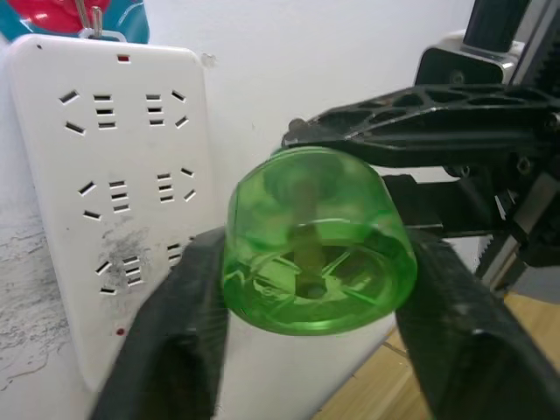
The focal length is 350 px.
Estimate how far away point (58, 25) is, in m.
0.171
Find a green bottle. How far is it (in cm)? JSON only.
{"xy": [319, 262], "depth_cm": 7.0}
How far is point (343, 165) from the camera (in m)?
0.079
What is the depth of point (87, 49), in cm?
16.0
